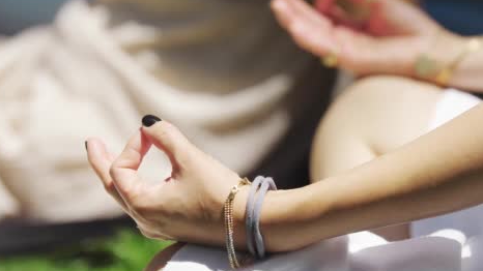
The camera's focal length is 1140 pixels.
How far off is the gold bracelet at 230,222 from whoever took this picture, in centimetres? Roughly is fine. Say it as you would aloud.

Eighty-four centimetres.

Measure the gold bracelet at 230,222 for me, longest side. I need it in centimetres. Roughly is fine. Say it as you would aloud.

Seven centimetres.

